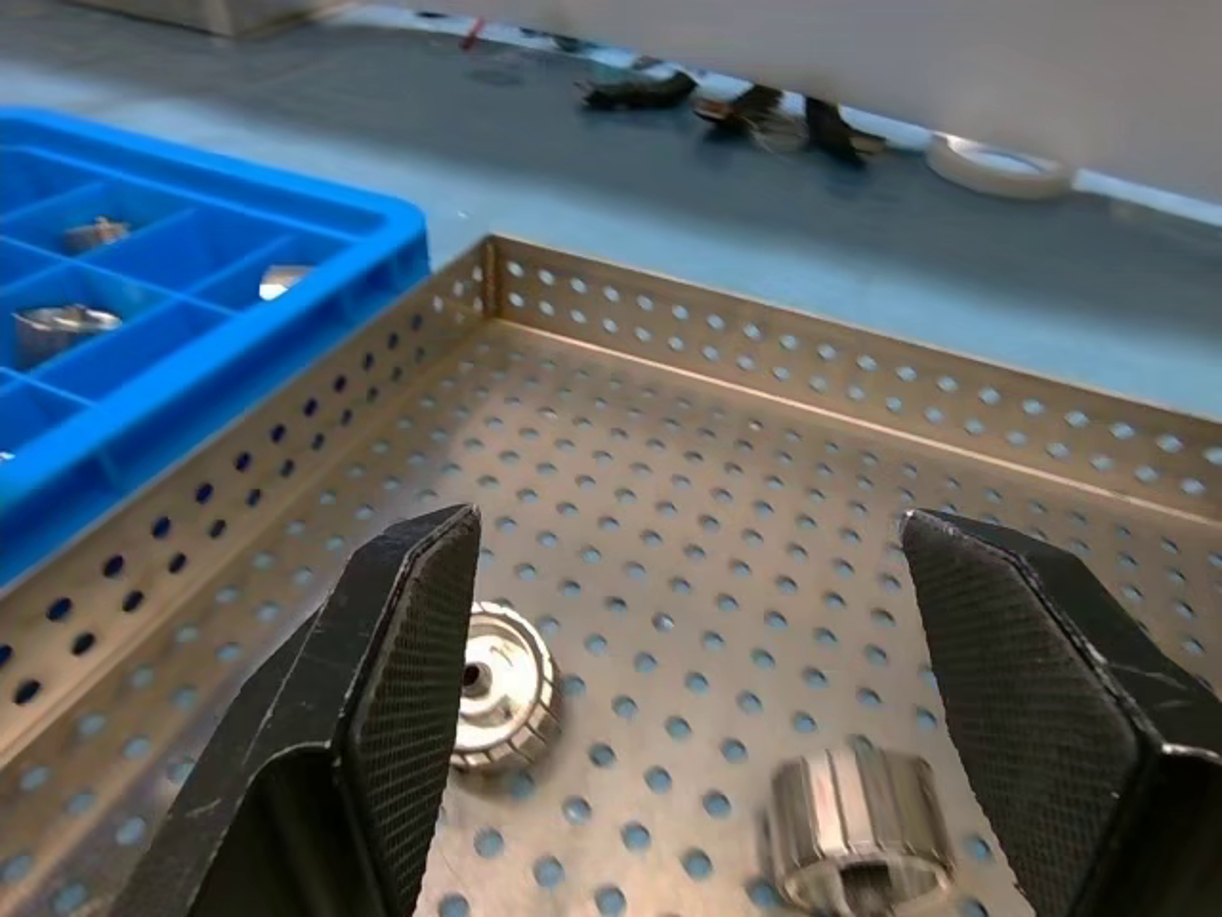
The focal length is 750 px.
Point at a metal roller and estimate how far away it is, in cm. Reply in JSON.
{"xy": [854, 820], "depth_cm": 14.3}
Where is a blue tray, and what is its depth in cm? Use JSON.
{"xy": [107, 411], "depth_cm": 18.3}
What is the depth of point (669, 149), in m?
0.509
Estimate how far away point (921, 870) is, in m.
0.143
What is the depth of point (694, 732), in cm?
18.8
